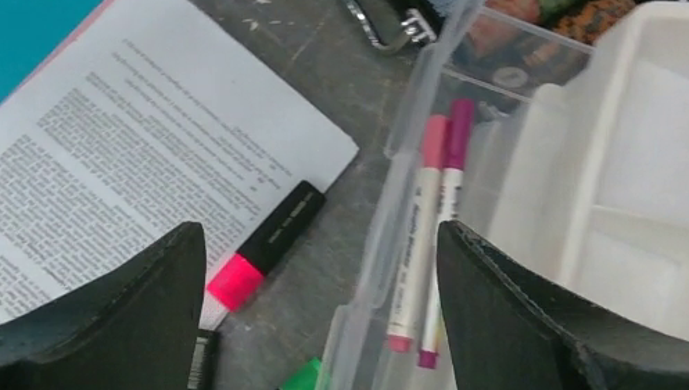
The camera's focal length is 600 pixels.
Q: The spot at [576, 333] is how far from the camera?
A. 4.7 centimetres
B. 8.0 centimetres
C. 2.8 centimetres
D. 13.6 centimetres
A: B
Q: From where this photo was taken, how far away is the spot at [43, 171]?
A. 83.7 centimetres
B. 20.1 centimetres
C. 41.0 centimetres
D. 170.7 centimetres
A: C
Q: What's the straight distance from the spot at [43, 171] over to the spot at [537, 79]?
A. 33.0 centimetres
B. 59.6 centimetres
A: A
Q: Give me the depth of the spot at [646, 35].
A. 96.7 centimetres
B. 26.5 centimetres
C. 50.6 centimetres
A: B
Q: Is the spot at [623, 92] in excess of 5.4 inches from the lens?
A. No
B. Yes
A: B
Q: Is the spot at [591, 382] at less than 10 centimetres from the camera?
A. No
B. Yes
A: B
